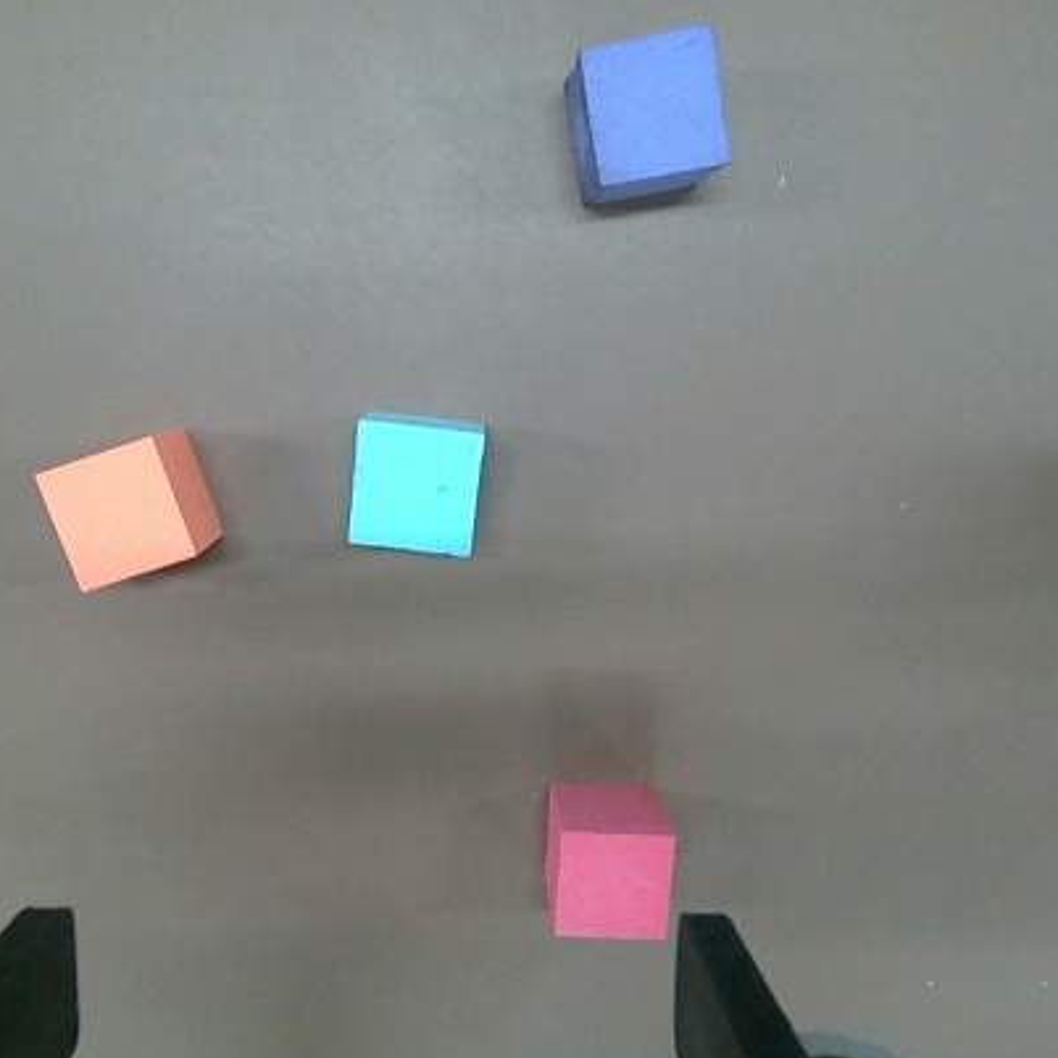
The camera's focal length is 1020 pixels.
<question>With the blue block near 417,461 as the reference, is the resting block near 130,506 to its left or right in the image?</question>
<answer>Left.</answer>
<question>width of the blue block near 417,461 more than 40 mm?</question>
<answer>Yes.</answer>
